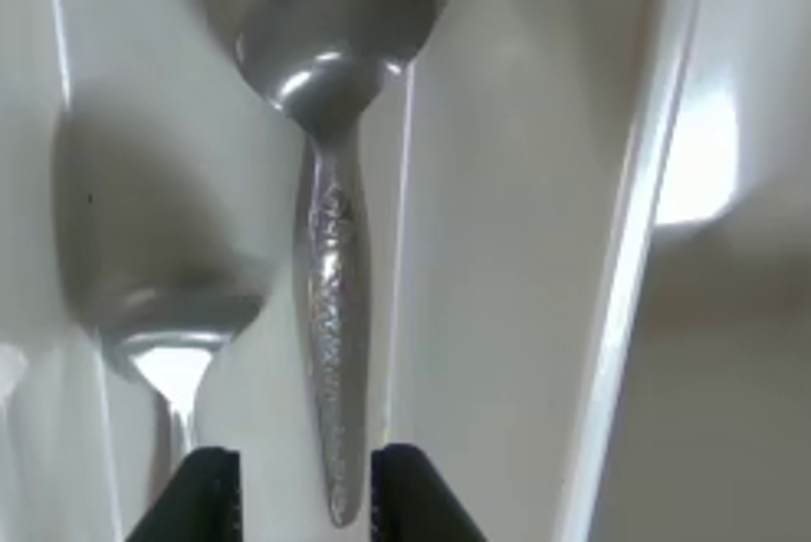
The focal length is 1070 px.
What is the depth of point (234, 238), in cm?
17.0
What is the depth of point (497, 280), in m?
0.154
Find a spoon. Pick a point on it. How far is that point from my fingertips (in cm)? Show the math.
Where the fingertips would meet: at (305, 504), depth ≈ 9.5 cm
Spoon: at (169, 323), depth ≈ 17.3 cm
Ahead = object depth - fingertip depth = 17.3 - 9.5 = 7.8 cm
Right of the fingertips ≈ -2.3 cm
Down from the fingertips ≈ -0.2 cm
Distance = √(ahead² + right² + down²) = √(7.8² + (-2.3)² + (-0.2)²) = 8.1 cm
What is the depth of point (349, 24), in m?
0.145
